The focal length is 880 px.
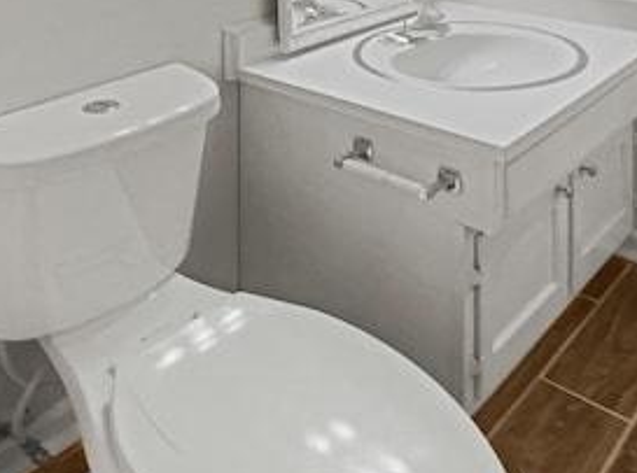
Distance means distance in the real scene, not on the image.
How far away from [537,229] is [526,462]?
0.47 meters

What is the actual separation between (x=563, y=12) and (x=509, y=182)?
990 millimetres

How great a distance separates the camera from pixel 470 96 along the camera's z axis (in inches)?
68.5

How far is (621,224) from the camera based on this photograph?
238cm

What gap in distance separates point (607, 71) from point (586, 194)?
0.30 metres

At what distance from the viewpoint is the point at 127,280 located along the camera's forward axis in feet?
4.78

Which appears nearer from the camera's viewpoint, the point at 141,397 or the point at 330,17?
the point at 141,397

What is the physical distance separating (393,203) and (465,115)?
22 cm

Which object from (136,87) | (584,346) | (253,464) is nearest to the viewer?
(253,464)

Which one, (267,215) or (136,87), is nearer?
(136,87)

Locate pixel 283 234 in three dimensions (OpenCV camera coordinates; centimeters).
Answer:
(-8, -1, 195)

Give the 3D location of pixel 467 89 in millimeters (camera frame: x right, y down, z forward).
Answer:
(298, -299, 1780)

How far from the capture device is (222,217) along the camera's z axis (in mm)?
2002

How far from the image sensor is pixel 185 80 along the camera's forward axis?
158 centimetres

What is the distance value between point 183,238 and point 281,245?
1.45 ft

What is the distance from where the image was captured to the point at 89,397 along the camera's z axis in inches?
50.4

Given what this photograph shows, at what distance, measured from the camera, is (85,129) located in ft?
4.51

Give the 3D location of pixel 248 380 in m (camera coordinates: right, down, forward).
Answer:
(-0.11, 0.21, 1.32)

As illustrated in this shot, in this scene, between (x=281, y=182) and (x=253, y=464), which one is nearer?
(x=253, y=464)

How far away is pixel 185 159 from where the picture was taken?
1.51m

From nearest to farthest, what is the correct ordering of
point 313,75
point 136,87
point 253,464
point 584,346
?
1. point 253,464
2. point 136,87
3. point 313,75
4. point 584,346

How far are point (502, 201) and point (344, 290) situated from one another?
46 cm

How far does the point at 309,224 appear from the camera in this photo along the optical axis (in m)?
1.89
